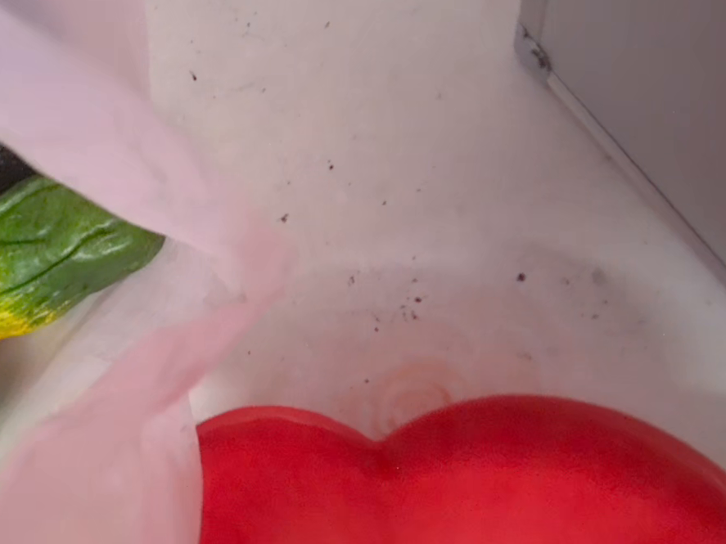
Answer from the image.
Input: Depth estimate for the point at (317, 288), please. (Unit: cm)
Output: 19.6 centimeters.
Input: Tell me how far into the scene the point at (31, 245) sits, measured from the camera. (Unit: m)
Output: 0.165 meters.
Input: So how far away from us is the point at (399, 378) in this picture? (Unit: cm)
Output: 18.8 centimeters.
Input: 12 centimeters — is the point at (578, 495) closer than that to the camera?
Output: Nope.
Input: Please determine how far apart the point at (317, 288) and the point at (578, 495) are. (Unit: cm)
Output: 9.5 centimeters.
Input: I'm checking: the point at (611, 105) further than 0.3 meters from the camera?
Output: Nope.
